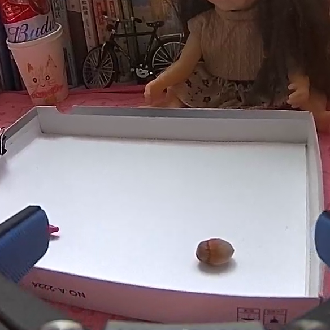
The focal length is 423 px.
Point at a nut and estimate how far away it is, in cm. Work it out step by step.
Position in the image: (215, 251)
Edge pixels: (195, 253), (234, 253)
Apparent size = 234 − 195 = 39 px
Real size ≈ 2.5 cm
Depth = focal length × real size ÷ apparent size = 423 × 2.5 ÷ 39 = 27.1 cm
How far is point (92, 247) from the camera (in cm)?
29.3
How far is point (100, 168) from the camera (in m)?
0.394
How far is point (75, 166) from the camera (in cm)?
40.1
